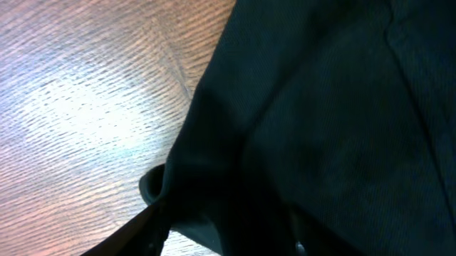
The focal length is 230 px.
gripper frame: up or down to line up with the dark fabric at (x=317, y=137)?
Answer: up
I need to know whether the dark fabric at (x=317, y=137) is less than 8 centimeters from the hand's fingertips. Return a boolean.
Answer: true
